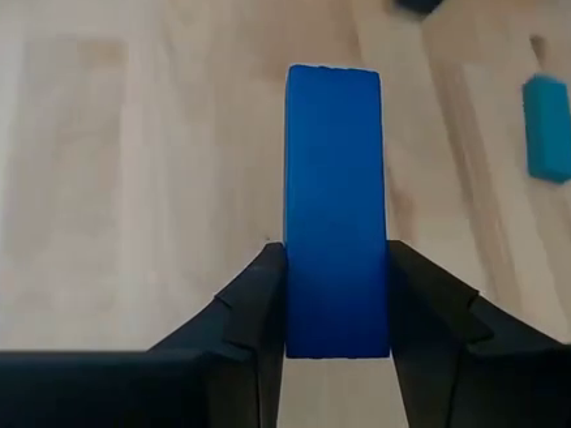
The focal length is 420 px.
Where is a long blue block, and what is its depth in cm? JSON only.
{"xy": [335, 231], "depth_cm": 9.6}
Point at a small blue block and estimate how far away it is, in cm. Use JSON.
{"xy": [550, 136], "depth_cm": 26.0}
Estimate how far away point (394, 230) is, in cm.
22.5
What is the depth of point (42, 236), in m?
0.182
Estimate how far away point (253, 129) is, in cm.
22.6
